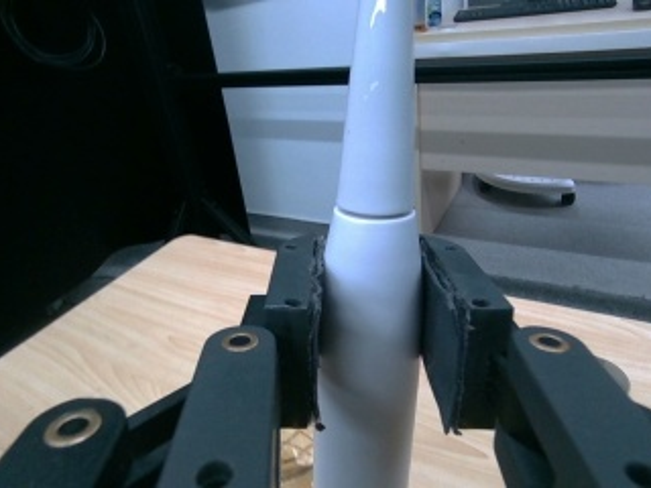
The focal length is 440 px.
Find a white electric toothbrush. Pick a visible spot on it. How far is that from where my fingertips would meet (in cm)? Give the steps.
Where the fingertips would meet: at (363, 269), depth: about 11.2 cm
White electric toothbrush: at (369, 334), depth: about 9.1 cm
Ahead = object depth - fingertip depth = 9.1 - 11.2 = -2.1 cm
Right of the fingertips: about 0.0 cm
Down from the fingertips: about 1.2 cm
Distance = sqrt(ahead^2 + right^2 + down^2) = sqrt((-2.1)^2 + 0.0^2 + 1.2^2) = 2.4 cm
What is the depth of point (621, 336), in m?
0.386
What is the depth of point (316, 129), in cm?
152.7
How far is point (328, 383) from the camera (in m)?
0.099
